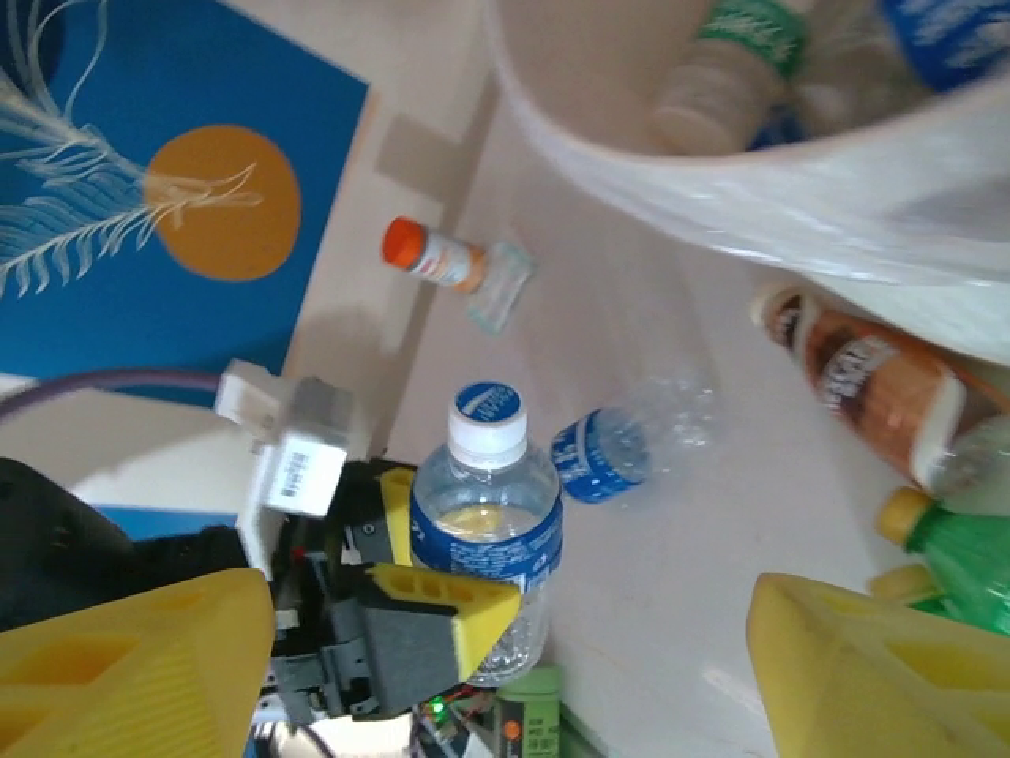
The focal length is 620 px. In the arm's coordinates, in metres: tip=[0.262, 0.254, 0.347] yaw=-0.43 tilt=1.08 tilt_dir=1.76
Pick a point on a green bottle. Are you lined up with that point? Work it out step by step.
Green bottle: at (966, 548)
Where the gripper would land if lowered straight down: (970, 598)
Offset right in the image ≈ 0.002 m
Offset up in the image ≈ 0.022 m
Image right, in the arm's axes = (cos(yaw), sin(yaw)) = (cos(-0.43), sin(-0.43)) = (0.909, -0.417)
Image up, in the arm's axes = (-sin(yaw), cos(yaw)) = (0.417, 0.909)
Move = offset right × image right + offset up × image up = 0.002 × (0.909, -0.417) + 0.022 × (0.417, 0.909) = (0.011, 0.019) m
New position = tip + move = (0.262, 0.254) + (0.011, 0.019) = (0.273, 0.273) m
Length of the move = √(0.011² + 0.019²) = 0.022 m
Lined up (within 0.02 m)? 0.022 ≥ 0.02, so no
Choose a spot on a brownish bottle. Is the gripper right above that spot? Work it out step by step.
Brownish bottle: at (931, 419)
Where the gripper would land if lowered straight down: (970, 598)
Offset right in the image ≈ 0.003 m
Offset up in the image ≈ 0.080 m
Image right, in the arm's axes = (cos(yaw), sin(yaw)) = (cos(-0.43), sin(-0.43)) = (0.909, -0.417)
Image up, in the arm's axes = (-sin(yaw), cos(yaw)) = (0.417, 0.909)
Move = offset right × image right + offset up × image up = 0.003 × (0.909, -0.417) + 0.080 × (0.417, 0.909) = (0.036, 0.071) m
New position = tip + move = (0.262, 0.254) + (0.036, 0.071) = (0.298, 0.325) m
Length of the move = √(0.036² + 0.071²) = 0.080 m
Lined up (within 0.02 m)? 0.080 ≥ 0.02, so no
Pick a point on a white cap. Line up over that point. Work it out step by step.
White cap: at (485, 411)
Where the gripper would land if lowered straight down: (970, 598)
Offset right in the image ≈ -0.098 m
Offset up in the image ≈ 0.066 m
Image right, in the arm's axes = (cos(yaw), sin(yaw)) = (cos(-0.43), sin(-0.43)) = (0.909, -0.417)
Image up, in the arm's axes = (-sin(yaw), cos(yaw)) = (0.417, 0.909)
Move = offset right × image right + offset up × image up = -0.098 × (0.909, -0.417) + 0.066 × (0.417, 0.909) = (-0.062, 0.101) m
New position = tip + move = (0.262, 0.254) + (-0.062, 0.101) = (0.200, 0.355) m
Length of the move = √((-0.062)² + 0.101²) = 0.119 m
Lined up before moving (within 0.02 m)? 0.119 ≥ 0.02, so no
